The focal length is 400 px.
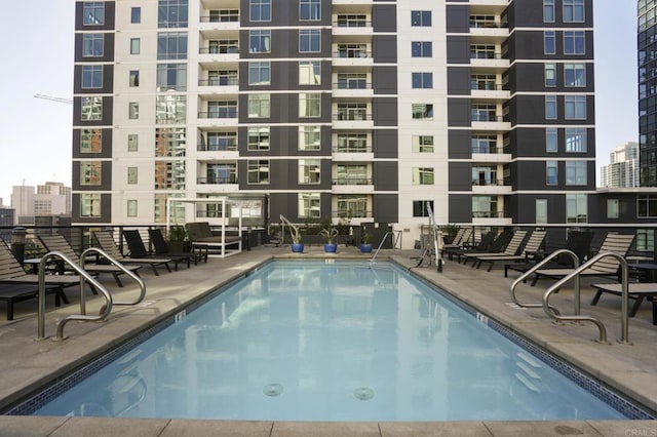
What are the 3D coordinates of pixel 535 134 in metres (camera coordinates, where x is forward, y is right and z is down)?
(29.64, 15.48, -6.26)

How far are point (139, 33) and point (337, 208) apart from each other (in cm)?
2084

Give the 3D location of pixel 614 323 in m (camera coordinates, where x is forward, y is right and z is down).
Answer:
(5.05, 3.65, 1.34)

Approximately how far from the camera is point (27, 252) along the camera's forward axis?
35.1 feet

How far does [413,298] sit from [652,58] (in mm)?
50723

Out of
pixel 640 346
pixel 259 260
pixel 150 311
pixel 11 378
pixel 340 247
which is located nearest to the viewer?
pixel 11 378

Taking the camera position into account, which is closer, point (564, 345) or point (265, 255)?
point (564, 345)

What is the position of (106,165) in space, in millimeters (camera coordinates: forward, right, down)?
(30734, -17248, -4103)

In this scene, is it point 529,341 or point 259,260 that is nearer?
point 529,341

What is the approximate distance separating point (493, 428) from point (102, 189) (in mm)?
33945

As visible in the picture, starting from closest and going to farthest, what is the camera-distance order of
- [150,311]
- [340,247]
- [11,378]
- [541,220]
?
[11,378], [150,311], [340,247], [541,220]

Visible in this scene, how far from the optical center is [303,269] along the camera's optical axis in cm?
1362

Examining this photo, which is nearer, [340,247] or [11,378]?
[11,378]

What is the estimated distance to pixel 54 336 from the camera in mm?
4332

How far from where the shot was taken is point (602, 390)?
11.1 feet

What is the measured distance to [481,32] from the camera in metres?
30.7

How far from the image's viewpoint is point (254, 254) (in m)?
16.3

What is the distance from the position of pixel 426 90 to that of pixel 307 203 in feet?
41.3

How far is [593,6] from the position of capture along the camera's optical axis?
1174 inches

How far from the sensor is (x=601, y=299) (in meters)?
6.87

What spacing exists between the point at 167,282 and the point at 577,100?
32512mm

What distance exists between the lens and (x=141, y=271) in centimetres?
1059

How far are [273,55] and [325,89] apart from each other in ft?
15.6
